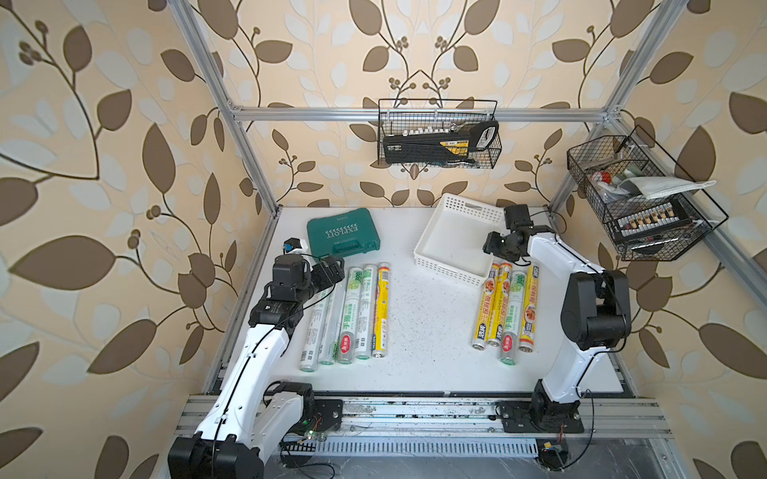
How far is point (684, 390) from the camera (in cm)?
70.7
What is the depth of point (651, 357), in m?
0.799
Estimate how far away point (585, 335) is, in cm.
50.7
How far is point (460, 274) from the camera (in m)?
0.966
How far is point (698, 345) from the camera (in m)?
0.665
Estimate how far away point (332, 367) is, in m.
0.836
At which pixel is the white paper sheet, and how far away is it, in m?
(650, 187), 0.648 m
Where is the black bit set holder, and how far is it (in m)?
(673, 213), 0.660 m
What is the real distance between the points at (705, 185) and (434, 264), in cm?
66.2
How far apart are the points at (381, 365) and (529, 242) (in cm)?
52.5
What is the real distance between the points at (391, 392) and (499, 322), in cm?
37.4
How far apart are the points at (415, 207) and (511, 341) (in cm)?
64.9
